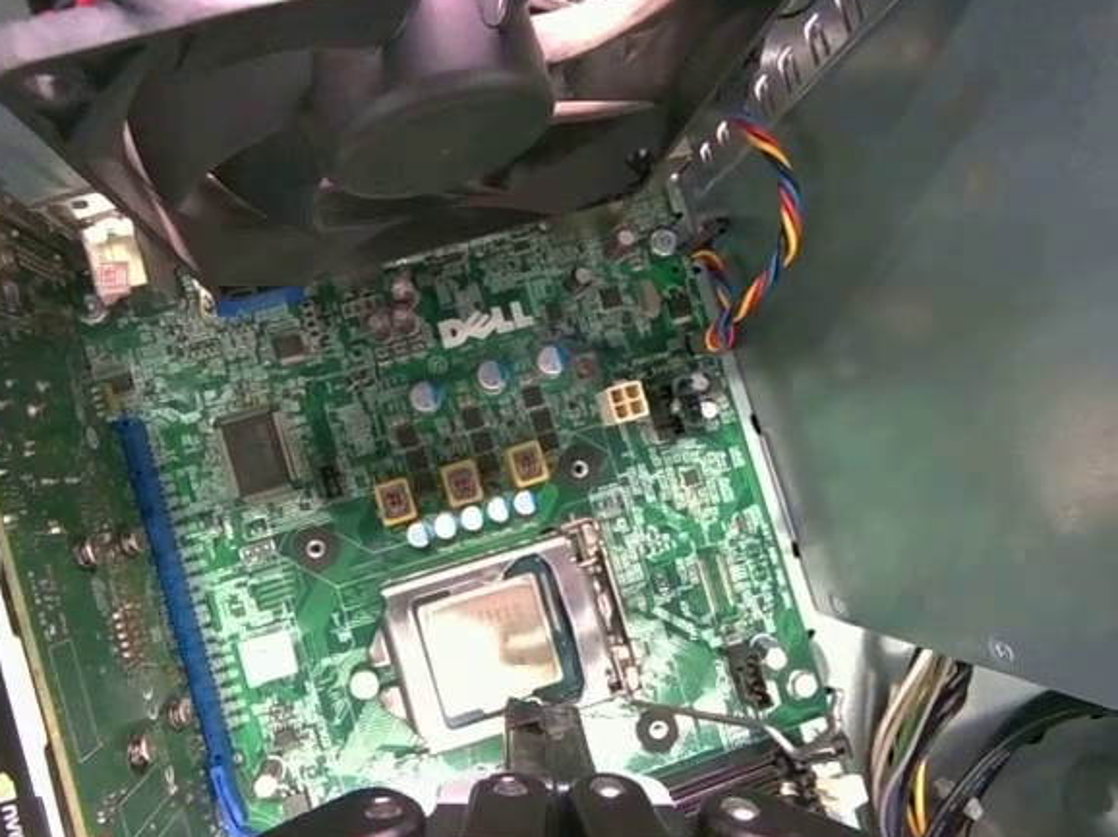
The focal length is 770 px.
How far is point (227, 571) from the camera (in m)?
0.203
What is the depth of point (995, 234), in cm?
12.6
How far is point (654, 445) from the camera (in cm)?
21.8
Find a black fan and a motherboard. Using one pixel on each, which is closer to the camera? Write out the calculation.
Black fan: at (291, 138), depth ≈ 11.9 cm
Motherboard: at (333, 517), depth ≈ 20.7 cm
Depths: 11.9 < 20.7
Answer: black fan
